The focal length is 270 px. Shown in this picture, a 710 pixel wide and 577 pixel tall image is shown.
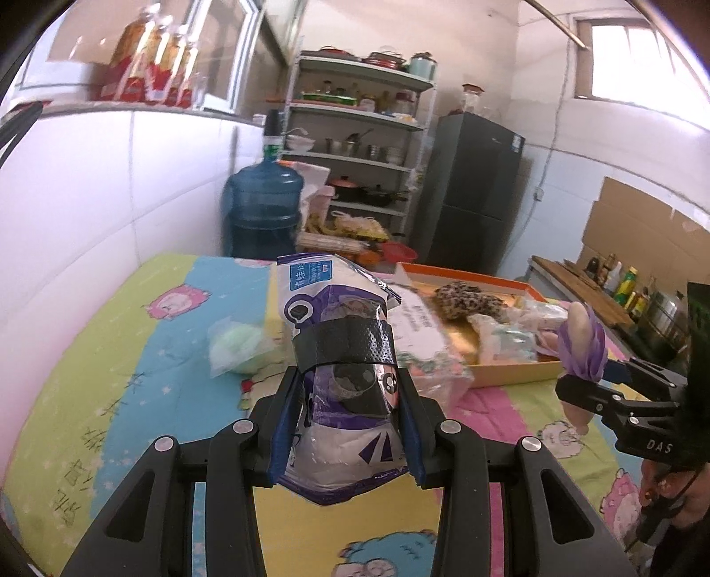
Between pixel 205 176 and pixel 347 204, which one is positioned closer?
pixel 205 176

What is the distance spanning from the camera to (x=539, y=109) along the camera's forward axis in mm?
1395

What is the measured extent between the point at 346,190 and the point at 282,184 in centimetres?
117.2

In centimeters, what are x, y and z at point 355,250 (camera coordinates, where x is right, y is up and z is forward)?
(2.2, 19.5, 100.7)

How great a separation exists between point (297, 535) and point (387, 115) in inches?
86.08

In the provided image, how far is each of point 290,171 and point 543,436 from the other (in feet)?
3.23

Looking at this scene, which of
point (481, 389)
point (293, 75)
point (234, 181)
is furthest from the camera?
point (293, 75)

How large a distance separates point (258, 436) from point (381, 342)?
5.8cm

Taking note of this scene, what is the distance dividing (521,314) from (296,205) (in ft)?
2.72

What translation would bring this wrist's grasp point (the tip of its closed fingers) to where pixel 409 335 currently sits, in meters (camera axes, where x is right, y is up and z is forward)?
(0.050, 0.008, 0.091)

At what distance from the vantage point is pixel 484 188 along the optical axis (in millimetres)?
1704

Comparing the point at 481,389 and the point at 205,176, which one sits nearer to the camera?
the point at 481,389

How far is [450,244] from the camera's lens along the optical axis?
1942 mm

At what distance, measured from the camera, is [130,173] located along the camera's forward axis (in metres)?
0.29

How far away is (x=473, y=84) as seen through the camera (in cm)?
150.7

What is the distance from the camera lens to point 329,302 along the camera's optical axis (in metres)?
0.11

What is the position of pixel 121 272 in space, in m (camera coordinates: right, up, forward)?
(-0.365, 0.049, 0.323)

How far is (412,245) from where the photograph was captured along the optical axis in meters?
2.27

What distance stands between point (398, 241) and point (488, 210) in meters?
0.76

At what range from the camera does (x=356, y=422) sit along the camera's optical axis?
0.09 m

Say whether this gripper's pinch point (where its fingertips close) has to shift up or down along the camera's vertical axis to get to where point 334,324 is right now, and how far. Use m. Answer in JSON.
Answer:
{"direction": "up", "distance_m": 0.027}

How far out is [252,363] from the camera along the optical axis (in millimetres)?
216

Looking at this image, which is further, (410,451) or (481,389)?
(481,389)

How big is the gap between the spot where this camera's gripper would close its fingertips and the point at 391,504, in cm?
11.1

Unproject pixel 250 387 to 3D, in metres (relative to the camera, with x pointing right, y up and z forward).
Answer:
(-0.086, -0.072, 0.219)

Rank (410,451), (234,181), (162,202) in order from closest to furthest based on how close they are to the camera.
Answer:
(410,451), (162,202), (234,181)

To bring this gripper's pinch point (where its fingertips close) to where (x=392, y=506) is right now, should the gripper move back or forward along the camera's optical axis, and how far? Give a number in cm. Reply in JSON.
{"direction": "forward", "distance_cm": 2.0}
